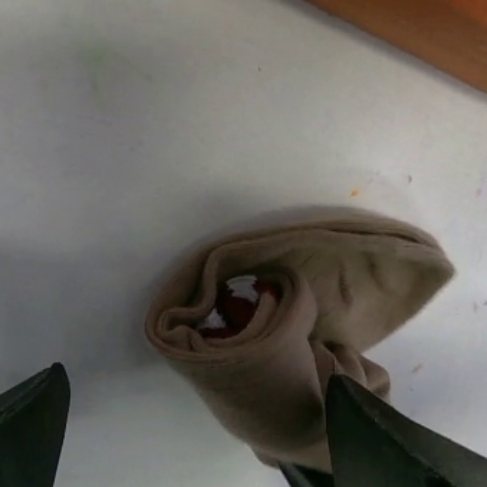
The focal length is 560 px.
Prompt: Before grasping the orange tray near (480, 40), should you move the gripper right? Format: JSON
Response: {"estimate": true}

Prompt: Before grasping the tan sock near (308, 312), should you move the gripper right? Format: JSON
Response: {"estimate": true}

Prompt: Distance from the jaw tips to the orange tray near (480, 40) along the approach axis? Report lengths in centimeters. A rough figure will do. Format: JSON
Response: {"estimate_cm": 5}

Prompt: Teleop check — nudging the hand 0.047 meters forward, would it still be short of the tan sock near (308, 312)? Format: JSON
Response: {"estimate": false}

